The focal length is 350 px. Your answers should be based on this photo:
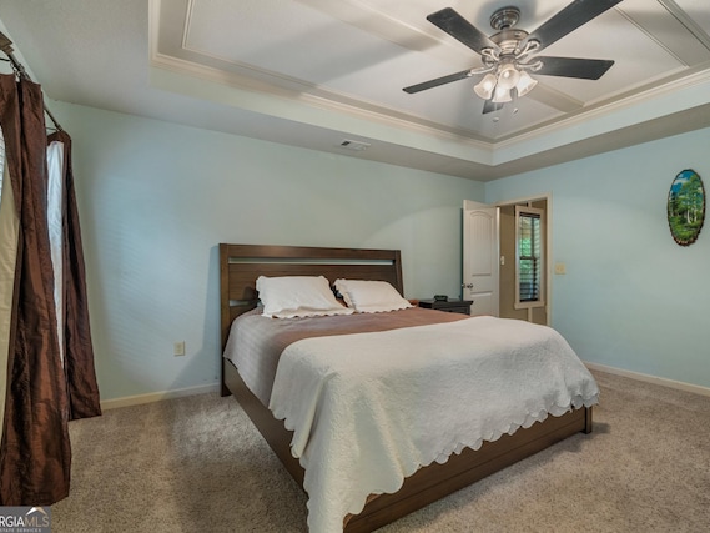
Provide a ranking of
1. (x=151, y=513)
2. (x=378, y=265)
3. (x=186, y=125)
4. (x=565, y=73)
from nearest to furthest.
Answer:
(x=151, y=513) < (x=565, y=73) < (x=186, y=125) < (x=378, y=265)

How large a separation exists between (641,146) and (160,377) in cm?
491

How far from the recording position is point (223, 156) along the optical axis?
127 inches

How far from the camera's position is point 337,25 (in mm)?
2100

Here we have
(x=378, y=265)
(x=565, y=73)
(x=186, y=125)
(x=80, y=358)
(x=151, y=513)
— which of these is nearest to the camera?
(x=151, y=513)

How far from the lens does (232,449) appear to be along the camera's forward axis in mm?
2141

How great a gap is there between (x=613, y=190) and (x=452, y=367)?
3165 mm

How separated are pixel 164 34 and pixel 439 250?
3.48 m

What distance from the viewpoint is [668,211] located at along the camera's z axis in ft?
10.1

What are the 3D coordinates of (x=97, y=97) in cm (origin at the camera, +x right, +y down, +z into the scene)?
(-187, -123, 262)

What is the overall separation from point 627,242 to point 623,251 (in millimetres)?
94

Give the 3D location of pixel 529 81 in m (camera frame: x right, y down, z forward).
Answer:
(1.02, -1.07, 1.96)

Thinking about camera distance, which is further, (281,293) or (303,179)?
(303,179)

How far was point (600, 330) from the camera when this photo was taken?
11.8 feet

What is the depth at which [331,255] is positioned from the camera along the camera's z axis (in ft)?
11.9

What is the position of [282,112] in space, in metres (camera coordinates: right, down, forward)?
(-0.59, -1.27, 2.89)

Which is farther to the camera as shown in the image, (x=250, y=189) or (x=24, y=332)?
(x=250, y=189)

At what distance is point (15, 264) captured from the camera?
1.63 meters

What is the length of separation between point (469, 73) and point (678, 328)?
3.03 meters

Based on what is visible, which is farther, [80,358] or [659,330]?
[659,330]

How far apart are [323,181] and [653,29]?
2.77 meters

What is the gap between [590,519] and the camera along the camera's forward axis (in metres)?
1.46

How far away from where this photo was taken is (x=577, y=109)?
10.2ft
